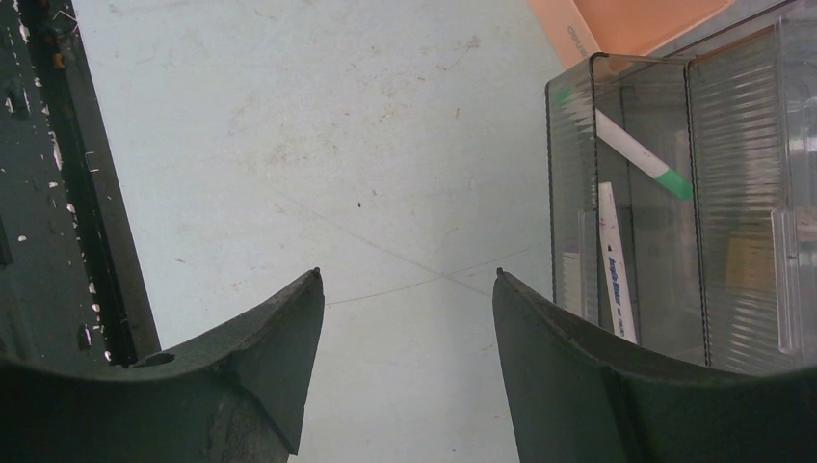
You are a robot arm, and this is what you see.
Is the gap between the fingertips and the white marker at pixel (614, 280) smaller than 9 centimeters? No
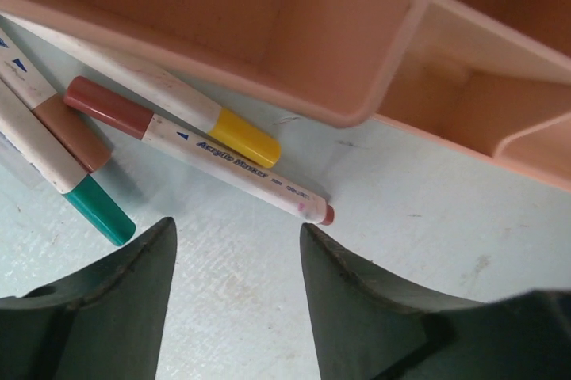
Is the gap between the fingertips and the organizer at pixel (451, 67) smaller than 20 centimeters? Yes
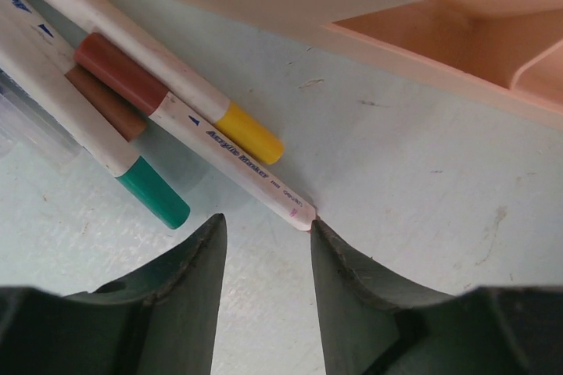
Is the gap between the fingertips and the organizer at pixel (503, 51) smaller than 30 centimeters? Yes
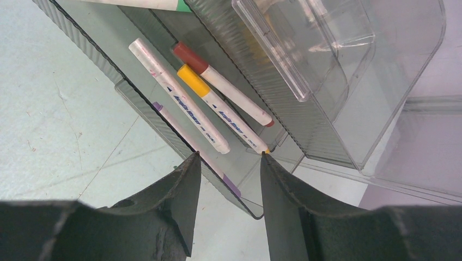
Is the gap between the fingertips and the white marker at pixel (167, 81) smaller than 10 centimeters? Yes
